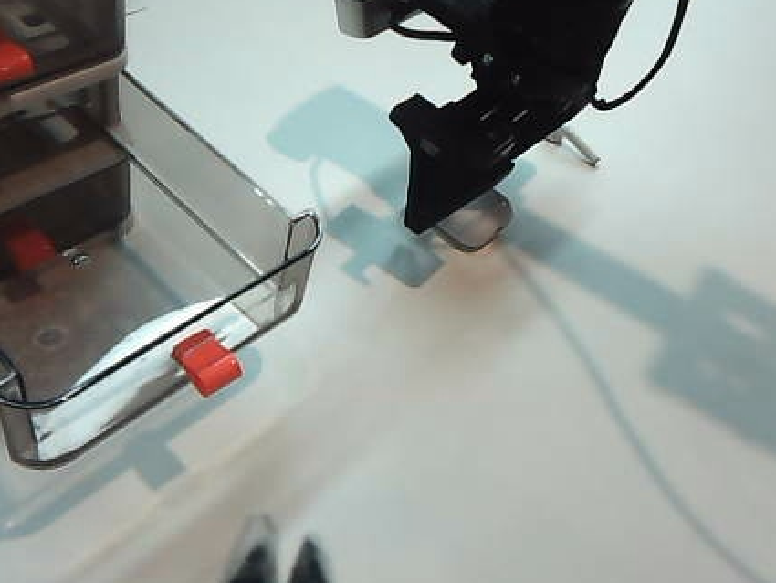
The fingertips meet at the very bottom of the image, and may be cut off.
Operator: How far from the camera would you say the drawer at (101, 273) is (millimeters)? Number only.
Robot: 405
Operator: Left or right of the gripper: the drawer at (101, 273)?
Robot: left
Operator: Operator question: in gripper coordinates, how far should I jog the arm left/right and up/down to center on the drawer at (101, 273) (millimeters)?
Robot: 121 left / 130 down
